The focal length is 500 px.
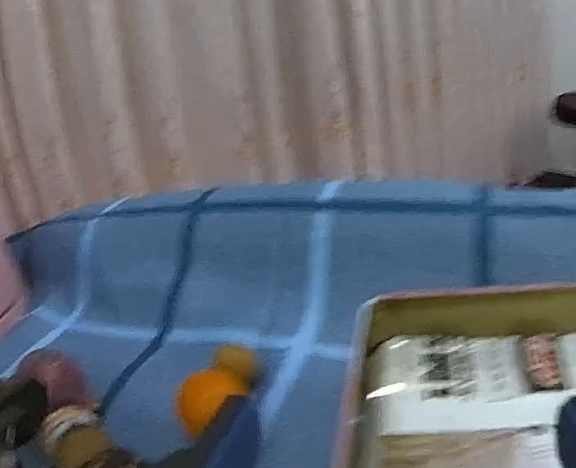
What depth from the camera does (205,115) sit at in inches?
48.49

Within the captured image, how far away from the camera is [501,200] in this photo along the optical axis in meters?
0.30

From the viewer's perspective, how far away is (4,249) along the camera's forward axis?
0.41 metres

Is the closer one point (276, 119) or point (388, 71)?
point (276, 119)

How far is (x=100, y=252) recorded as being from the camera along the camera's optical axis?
39.6cm

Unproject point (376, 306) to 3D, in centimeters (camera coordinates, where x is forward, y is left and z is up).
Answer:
(23.4, -4.2, -3.4)

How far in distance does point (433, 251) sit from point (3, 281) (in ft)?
1.18

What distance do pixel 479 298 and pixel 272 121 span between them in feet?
3.88

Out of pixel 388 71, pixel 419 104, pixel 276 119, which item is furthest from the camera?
pixel 419 104

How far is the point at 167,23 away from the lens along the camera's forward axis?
43.70 inches

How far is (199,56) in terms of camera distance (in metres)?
1.18

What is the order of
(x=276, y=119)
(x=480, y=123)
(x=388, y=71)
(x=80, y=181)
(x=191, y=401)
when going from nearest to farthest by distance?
(x=191, y=401) < (x=80, y=181) < (x=276, y=119) < (x=388, y=71) < (x=480, y=123)

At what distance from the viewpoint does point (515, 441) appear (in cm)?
19.0

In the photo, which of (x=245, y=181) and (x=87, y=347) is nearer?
(x=87, y=347)

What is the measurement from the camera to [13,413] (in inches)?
6.12

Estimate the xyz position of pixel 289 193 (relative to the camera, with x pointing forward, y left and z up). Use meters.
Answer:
(0.363, 0.000, 0.029)

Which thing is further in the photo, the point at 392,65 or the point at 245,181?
the point at 392,65

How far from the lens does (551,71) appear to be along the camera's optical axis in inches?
86.64

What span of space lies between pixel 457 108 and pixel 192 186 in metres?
1.15

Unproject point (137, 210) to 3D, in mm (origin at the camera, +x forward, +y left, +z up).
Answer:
(407, 127, 21)

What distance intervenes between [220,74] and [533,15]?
5.451 feet

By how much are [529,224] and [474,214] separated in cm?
3.6

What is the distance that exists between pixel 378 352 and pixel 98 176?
0.98 meters
